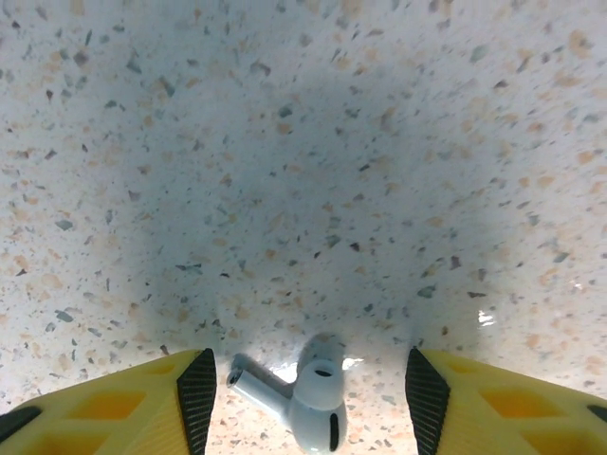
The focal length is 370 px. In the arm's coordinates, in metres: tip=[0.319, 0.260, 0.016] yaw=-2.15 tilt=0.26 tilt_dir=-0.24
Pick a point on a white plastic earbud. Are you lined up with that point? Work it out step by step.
White plastic earbud: at (313, 414)
Spot straight below the gripper: (311, 364)
Error right in the image ≈ 0.001 m
Error up in the image ≈ -0.010 m
Image right, in the arm's axes = (cos(yaw), sin(yaw)) = (cos(-2.15), sin(-2.15)) = (-0.547, -0.837)
Image up, in the arm's axes = (-sin(yaw), cos(yaw)) = (0.837, -0.547)
Move = error right × image right + error up × image up = 0.001 × (-0.547, -0.837) + (-0.010) × (0.837, -0.547) = (-0.009, 0.005) m
Target = tip + move = (0.319, 0.260) + (-0.009, 0.005) = (0.310, 0.265) m
Length of the move = √((-0.009)² + 0.005²) = 0.010 m
Lined up (within 0.02 m)? 0.010 < 0.02, so yes
